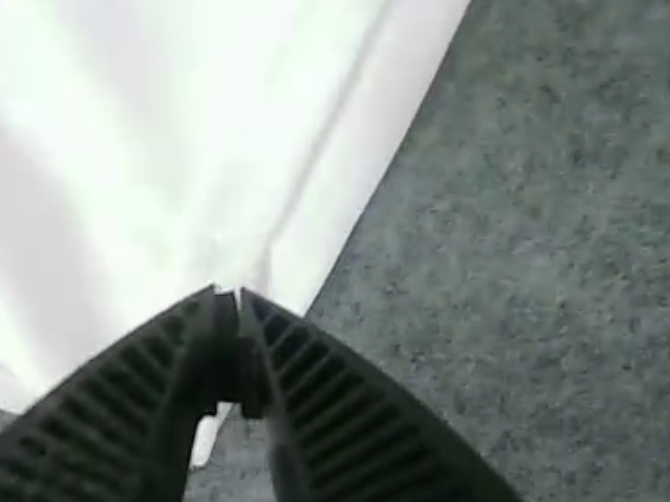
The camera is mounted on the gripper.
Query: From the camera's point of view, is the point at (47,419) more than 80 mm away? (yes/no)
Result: Yes
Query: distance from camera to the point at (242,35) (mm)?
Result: 148 mm
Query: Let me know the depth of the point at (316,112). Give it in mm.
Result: 155 mm
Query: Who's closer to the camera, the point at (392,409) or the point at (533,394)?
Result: The point at (392,409)
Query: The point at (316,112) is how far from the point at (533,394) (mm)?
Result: 80 mm
